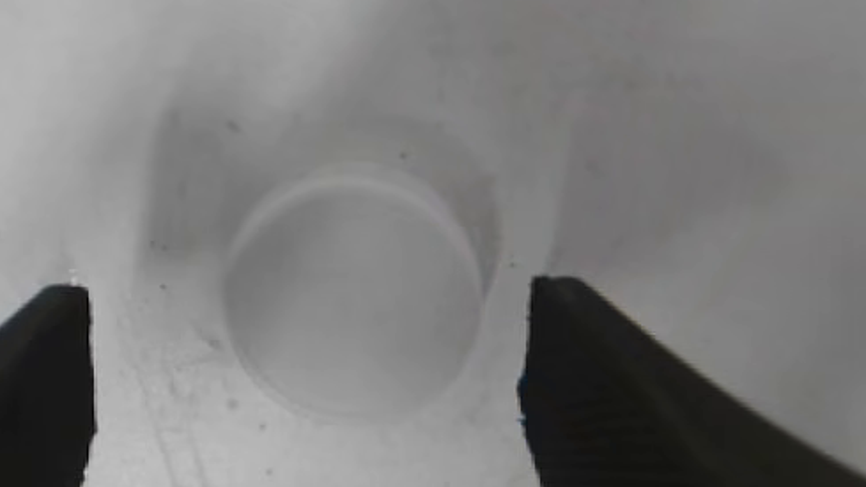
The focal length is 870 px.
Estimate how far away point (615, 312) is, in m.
0.11
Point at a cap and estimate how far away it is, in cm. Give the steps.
Pixel: (356, 294)
Edges: (224, 292), (482, 292)
Size in the image = 482 − 224 = 258 px
Physical size ≈ 4.1 cm
Distance from the camera = focal length × physical size / size in the image = 870 × 4.1 / 258 = 13.8 cm
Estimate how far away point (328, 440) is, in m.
0.14
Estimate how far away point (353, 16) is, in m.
0.13
